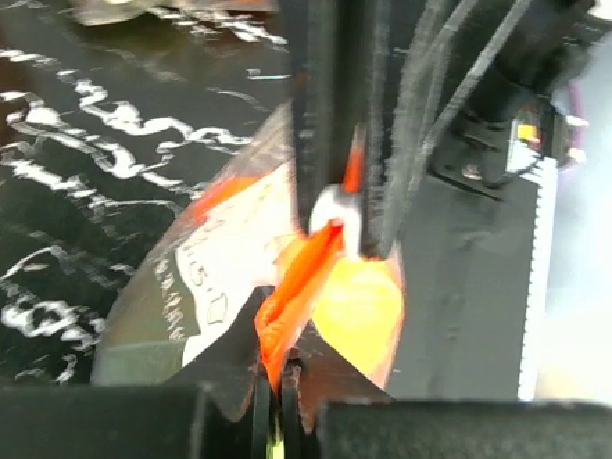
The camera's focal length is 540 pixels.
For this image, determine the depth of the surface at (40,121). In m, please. Approximately 0.406 m
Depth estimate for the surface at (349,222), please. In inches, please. Approximately 4.5 in
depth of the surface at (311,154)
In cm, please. Approximately 11.0 cm
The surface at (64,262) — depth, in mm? Approximately 367 mm
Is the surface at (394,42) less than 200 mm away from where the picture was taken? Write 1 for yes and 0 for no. 1
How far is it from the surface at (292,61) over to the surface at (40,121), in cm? Approximately 36.7 cm
